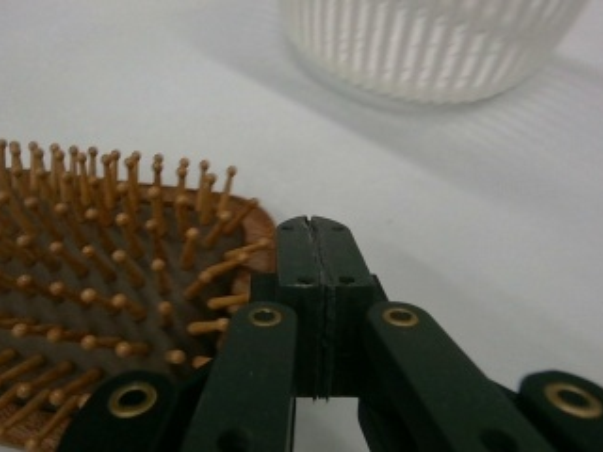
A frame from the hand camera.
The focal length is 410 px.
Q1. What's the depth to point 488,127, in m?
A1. 0.169 metres.

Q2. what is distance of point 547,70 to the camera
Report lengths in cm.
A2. Close to 18.8 centimetres.

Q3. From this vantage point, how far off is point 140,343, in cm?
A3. Roughly 9.3 centimetres from the viewpoint.

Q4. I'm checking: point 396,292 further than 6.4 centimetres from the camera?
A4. yes

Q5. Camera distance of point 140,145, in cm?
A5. Its depth is about 16.6 centimetres.

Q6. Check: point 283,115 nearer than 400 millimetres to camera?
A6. yes

